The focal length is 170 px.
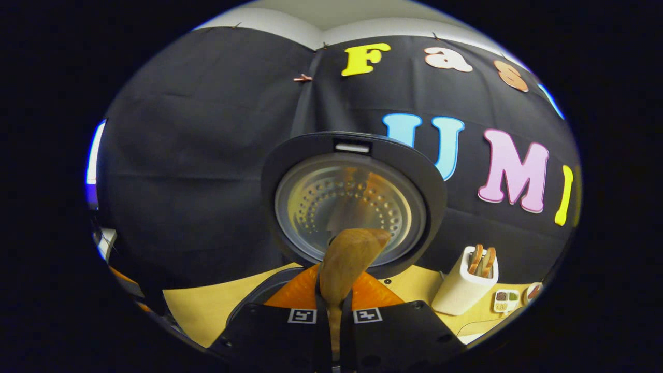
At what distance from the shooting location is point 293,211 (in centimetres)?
22.0

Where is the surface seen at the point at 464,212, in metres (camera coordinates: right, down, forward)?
(0.483, 0.091, 0.462)

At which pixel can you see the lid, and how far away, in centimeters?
(352, 202), 19.2 centimeters

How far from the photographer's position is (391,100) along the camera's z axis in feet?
1.946

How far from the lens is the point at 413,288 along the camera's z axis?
1.251 feet

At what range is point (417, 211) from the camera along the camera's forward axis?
171 mm

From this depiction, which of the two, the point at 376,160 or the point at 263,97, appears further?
the point at 263,97

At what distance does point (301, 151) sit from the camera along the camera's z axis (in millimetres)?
161

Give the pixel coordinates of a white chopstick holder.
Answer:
(466, 282)

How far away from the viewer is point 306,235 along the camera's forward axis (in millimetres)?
237

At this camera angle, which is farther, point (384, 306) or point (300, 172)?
point (300, 172)

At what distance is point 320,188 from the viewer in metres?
0.191

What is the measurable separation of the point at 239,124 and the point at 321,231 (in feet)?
2.798

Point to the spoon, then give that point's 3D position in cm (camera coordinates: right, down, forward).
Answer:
[344,264], at (0.6, 4.2, 7.6)

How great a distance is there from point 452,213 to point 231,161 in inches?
42.06

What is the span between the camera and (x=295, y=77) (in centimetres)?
76.3

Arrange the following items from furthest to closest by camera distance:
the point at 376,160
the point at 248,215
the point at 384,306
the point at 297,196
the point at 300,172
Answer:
1. the point at 248,215
2. the point at 297,196
3. the point at 300,172
4. the point at 376,160
5. the point at 384,306

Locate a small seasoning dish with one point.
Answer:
(505,299)

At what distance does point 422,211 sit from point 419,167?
6.0cm

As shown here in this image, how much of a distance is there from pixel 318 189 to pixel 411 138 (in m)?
0.546

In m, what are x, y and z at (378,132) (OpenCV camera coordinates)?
(0.195, -0.279, 0.648)
